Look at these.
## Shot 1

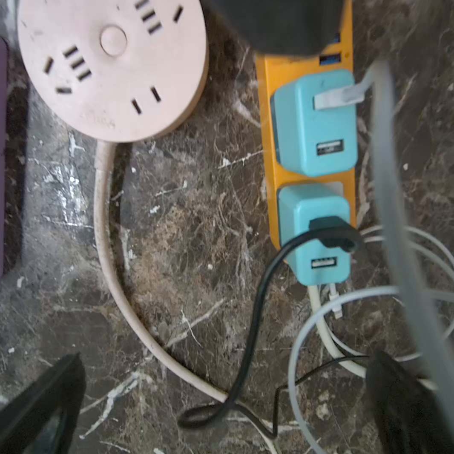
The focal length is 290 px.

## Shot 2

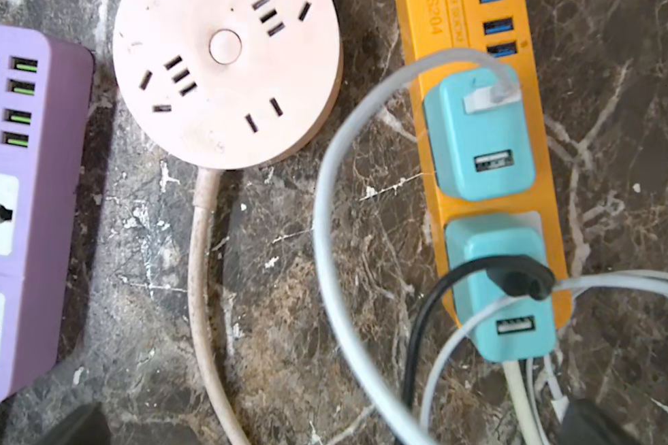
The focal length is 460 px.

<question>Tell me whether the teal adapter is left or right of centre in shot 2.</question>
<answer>Right</answer>
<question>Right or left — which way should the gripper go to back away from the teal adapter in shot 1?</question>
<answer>Left</answer>
